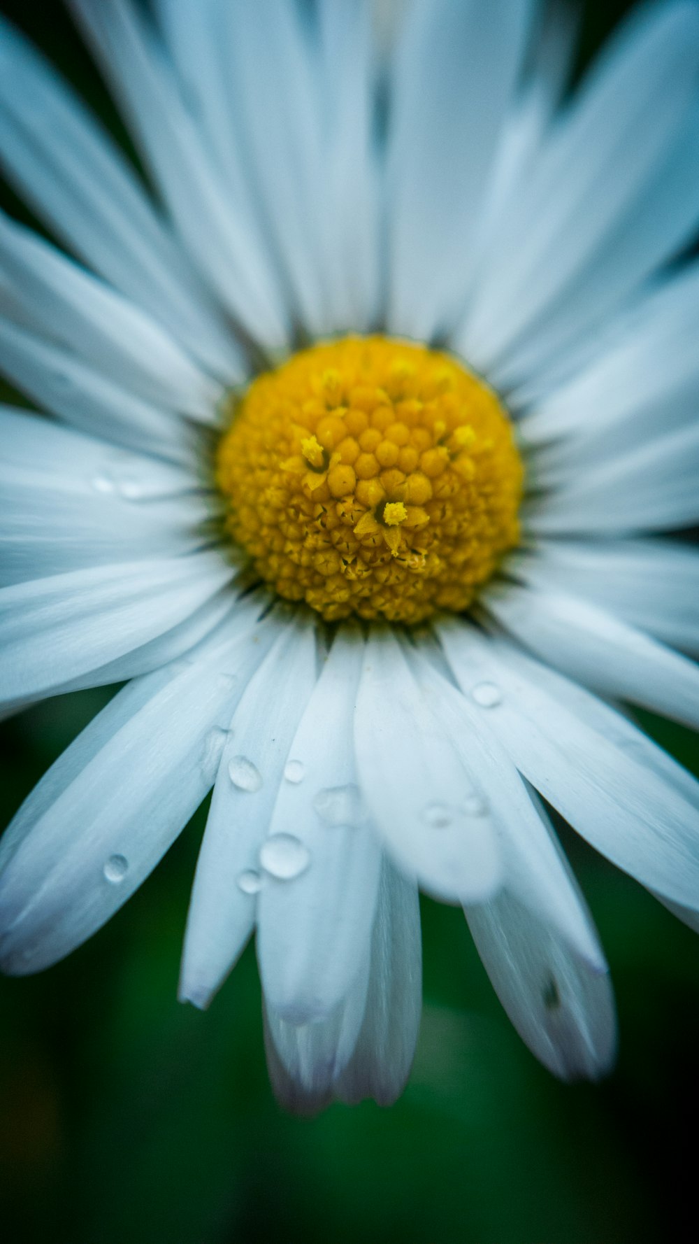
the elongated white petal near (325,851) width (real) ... 0.5 centimetres
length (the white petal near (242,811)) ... 1.7 centimetres
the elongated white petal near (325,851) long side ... 1.6 centimetres
